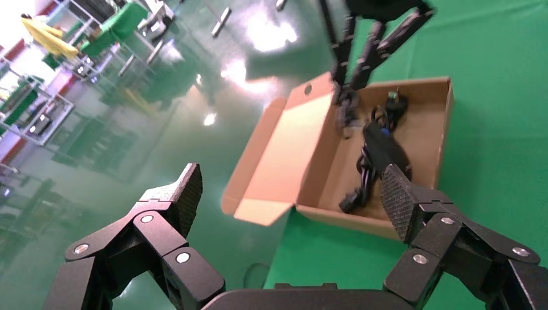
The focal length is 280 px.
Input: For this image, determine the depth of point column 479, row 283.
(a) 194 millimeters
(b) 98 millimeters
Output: b
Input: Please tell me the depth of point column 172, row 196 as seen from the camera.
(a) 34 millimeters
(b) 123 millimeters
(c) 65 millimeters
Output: b
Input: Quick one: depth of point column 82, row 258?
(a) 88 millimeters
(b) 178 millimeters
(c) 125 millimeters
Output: a
